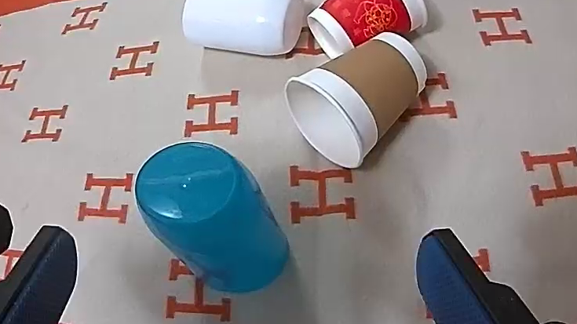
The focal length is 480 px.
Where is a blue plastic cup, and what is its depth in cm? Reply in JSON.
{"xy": [210, 220], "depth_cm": 23.9}
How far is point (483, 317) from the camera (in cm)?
8.4
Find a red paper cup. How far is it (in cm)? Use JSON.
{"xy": [371, 16], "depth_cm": 36.7}
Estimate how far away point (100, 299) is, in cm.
33.6
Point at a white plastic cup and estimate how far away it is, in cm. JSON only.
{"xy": [243, 16], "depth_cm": 40.8}
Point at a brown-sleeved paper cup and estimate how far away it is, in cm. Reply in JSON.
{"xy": [356, 95], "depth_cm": 31.1}
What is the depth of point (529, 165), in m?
0.312
